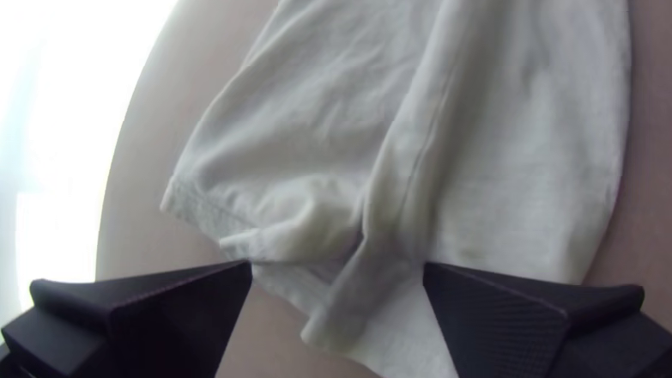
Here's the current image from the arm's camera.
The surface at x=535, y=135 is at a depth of 10.1 centimetres.
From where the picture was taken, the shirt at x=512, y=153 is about 10.4 centimetres away.
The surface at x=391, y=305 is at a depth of 11.6 centimetres.
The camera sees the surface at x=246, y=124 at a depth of 15.0 centimetres.
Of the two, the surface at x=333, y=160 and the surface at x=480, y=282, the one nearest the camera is the surface at x=480, y=282.
